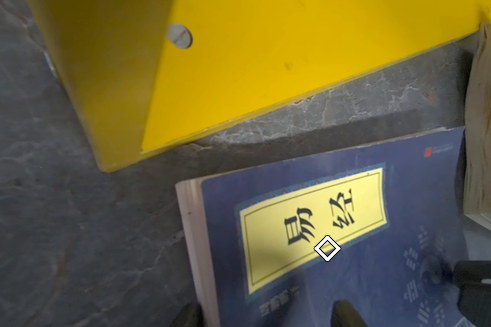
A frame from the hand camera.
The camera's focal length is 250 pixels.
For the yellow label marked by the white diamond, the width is 3 centimeters.
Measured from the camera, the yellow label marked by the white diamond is 12 centimeters away.
